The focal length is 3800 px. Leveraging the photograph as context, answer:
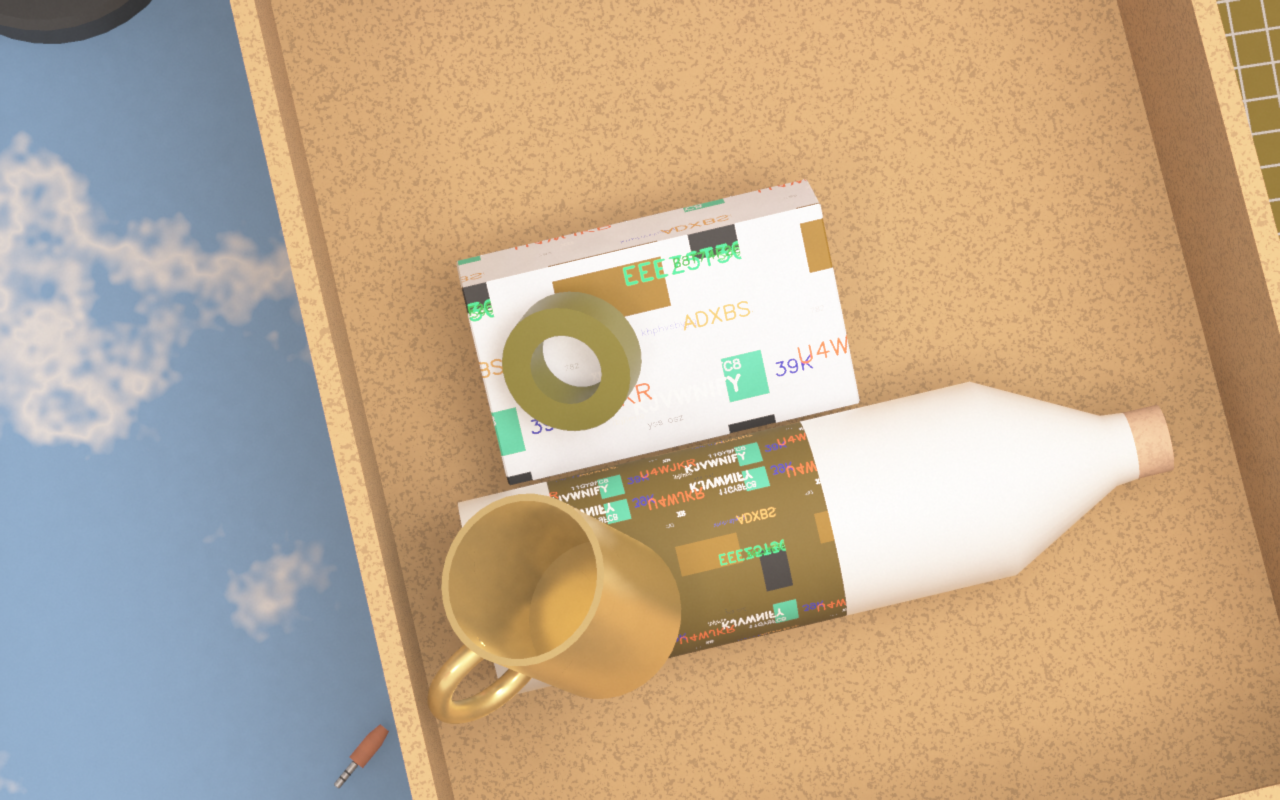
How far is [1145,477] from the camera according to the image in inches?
67.85

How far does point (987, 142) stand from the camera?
1.744 meters

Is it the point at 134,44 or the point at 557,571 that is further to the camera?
the point at 134,44

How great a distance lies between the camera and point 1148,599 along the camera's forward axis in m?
1.716

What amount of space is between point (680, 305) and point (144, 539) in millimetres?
270

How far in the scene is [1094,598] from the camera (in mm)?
1716

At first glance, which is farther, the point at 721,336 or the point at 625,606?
the point at 721,336

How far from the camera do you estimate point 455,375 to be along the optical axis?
1730 mm

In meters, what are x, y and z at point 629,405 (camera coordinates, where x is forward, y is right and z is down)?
(1.683, -0.005, 0.002)

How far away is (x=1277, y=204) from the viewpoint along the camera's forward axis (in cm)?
257.4

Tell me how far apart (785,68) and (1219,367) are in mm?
241

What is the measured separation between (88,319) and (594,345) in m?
0.254

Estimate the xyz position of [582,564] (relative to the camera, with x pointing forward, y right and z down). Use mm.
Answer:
(1619, -25, 70)

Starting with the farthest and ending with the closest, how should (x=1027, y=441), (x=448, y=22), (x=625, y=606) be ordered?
1. (x=448, y=22)
2. (x=1027, y=441)
3. (x=625, y=606)

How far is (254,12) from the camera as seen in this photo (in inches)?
62.27

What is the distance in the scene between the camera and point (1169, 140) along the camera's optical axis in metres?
1.705

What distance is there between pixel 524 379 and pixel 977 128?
0.834ft
